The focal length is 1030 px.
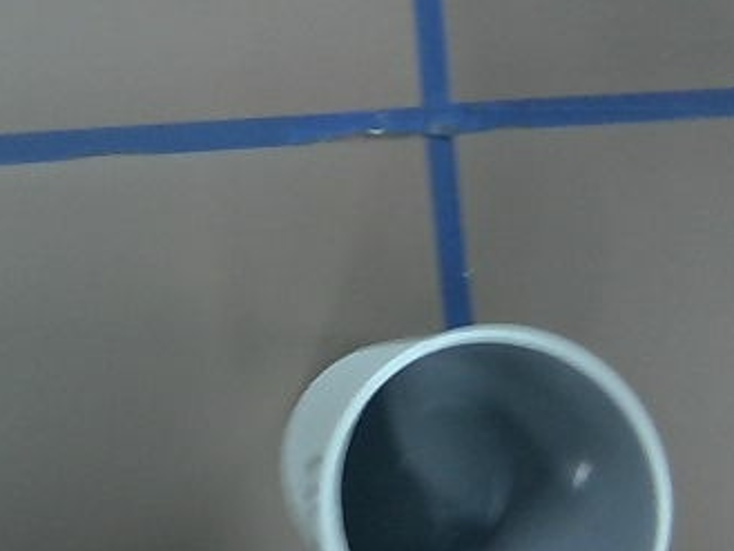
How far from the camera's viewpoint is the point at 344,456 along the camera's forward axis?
0.325 meters

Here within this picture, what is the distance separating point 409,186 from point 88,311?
11.1cm

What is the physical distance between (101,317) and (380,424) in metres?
0.094

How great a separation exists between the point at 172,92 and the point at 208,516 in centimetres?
13.4

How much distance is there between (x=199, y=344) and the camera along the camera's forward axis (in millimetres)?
322

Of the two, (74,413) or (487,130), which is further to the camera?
(487,130)

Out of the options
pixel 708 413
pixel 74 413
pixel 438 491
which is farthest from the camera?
pixel 708 413

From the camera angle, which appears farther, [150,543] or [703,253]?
[703,253]

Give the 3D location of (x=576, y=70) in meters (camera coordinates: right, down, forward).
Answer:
(0.069, -0.068, 0.354)

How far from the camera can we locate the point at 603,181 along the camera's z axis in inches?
13.94

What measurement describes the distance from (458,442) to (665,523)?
0.096 metres

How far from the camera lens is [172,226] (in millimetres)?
322

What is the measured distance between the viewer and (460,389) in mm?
334

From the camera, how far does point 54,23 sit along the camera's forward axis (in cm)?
31.7

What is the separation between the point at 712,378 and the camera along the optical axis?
35.8 centimetres

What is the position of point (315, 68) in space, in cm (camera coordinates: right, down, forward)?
(-1.7, -6.7, 33.5)

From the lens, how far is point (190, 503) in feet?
1.046

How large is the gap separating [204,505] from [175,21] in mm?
154

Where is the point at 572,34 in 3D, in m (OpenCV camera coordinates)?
(0.068, -0.080, 0.354)

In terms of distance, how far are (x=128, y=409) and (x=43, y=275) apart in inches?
1.94

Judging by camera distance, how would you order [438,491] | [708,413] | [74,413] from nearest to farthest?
[74,413] < [438,491] < [708,413]

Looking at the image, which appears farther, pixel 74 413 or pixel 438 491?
pixel 438 491

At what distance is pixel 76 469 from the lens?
312 millimetres
